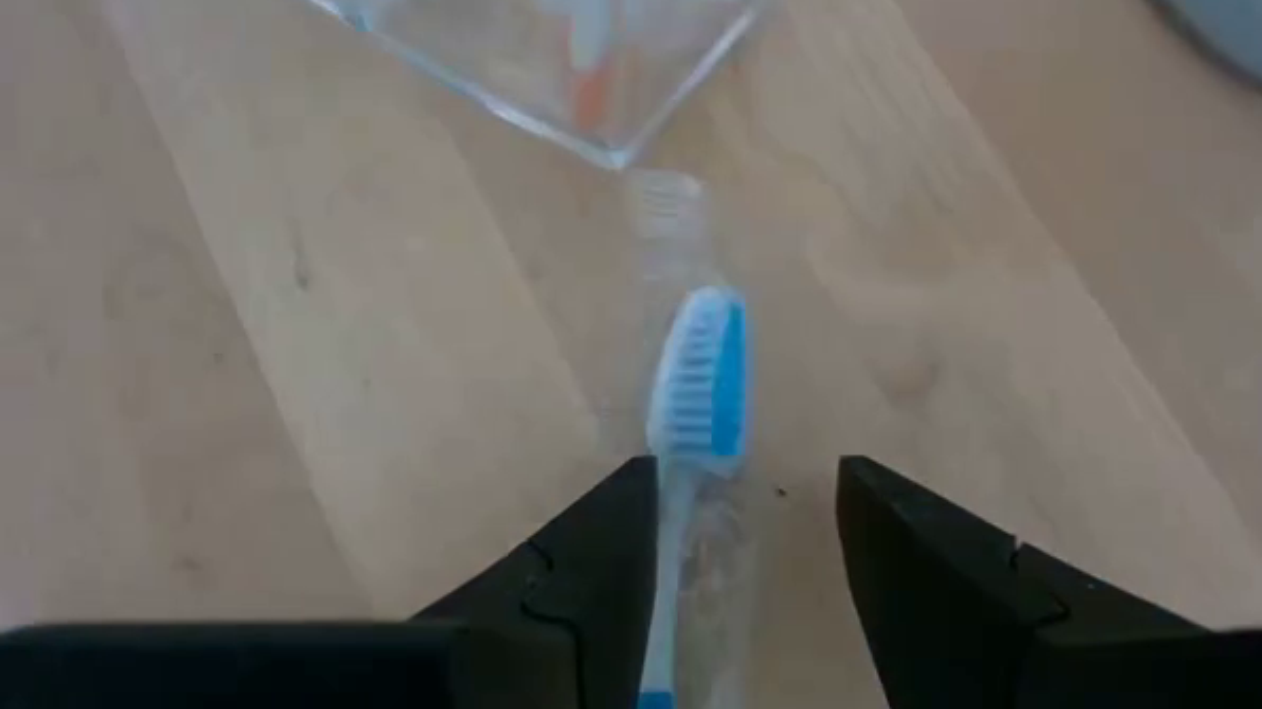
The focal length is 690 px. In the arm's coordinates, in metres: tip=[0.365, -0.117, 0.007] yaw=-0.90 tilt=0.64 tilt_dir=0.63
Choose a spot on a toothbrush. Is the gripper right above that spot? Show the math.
Toothbrush: at (699, 401)
Spot straight below the gripper: (741, 486)
Gap right in the picture ≈ -0.007 m
Gap up in the picture ≈ 0.013 m
Picture right, in the arm's axes = (cos(yaw), sin(yaw)) = (cos(-0.90), sin(-0.90)) = (0.622, -0.783)
Picture up, in the arm's axes = (-sin(yaw), cos(yaw)) = (0.783, 0.622)
Move = gap right × picture right + gap up × picture up = -0.007 × (0.622, -0.783) + 0.013 × (0.783, 0.622) = (0.006, 0.014) m
New position = tip + move = (0.365, -0.117) + (0.006, 0.014) = (0.371, -0.103) m
Length of the move = √(0.006² + 0.014²) = 0.015 m
Lined up (within 0.02 m)? 0.015 < 0.02, so yes
